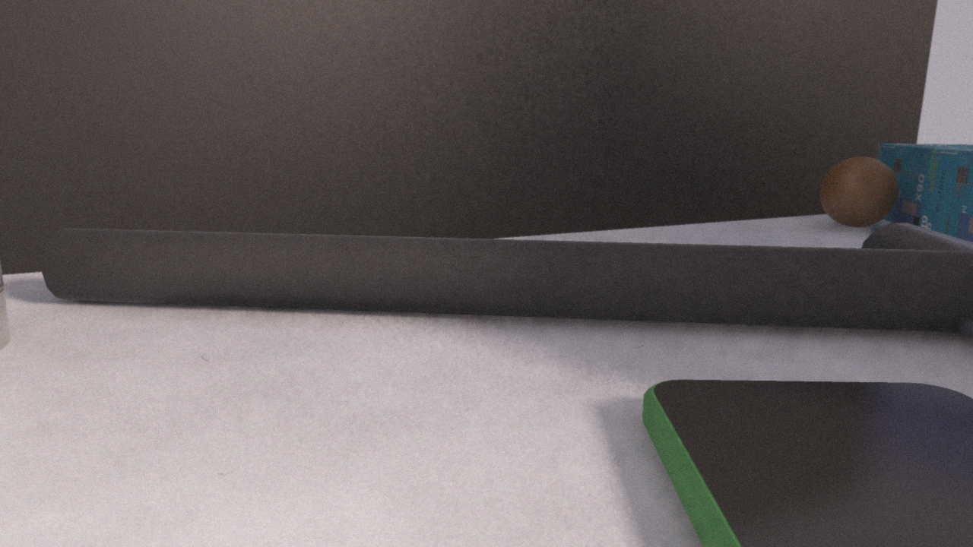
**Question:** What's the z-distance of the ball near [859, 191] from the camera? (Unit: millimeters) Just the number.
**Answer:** 403

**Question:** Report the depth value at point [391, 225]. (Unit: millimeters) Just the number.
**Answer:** 451

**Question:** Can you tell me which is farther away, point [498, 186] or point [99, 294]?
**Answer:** point [498, 186]

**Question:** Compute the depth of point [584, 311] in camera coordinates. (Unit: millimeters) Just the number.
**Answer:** 214

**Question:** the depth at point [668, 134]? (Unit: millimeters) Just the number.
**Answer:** 533

